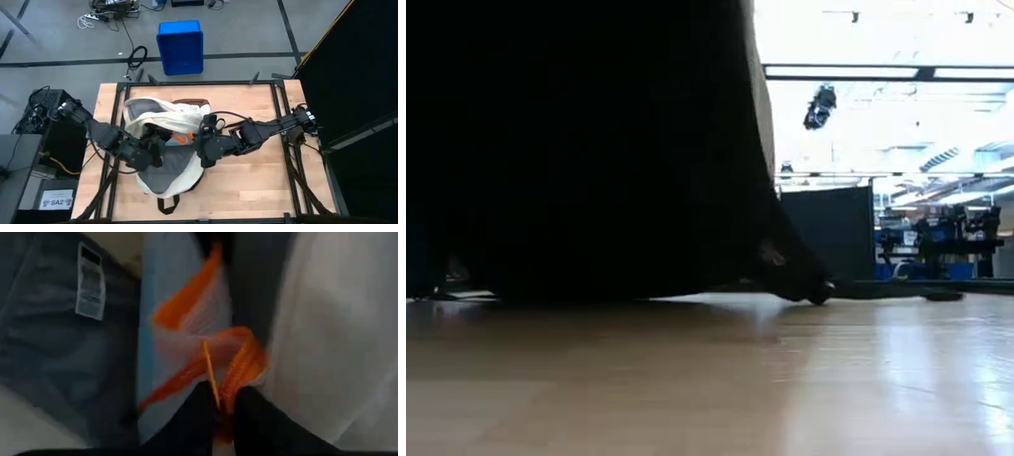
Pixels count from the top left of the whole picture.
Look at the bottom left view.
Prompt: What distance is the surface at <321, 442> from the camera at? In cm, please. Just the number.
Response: 6.1

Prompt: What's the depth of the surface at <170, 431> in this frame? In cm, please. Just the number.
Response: 6.3

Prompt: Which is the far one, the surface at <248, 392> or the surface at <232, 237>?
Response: surface at <232, 237>

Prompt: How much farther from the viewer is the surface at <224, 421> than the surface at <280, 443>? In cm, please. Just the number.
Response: 3.5

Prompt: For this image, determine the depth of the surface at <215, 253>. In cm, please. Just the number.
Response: 13.5

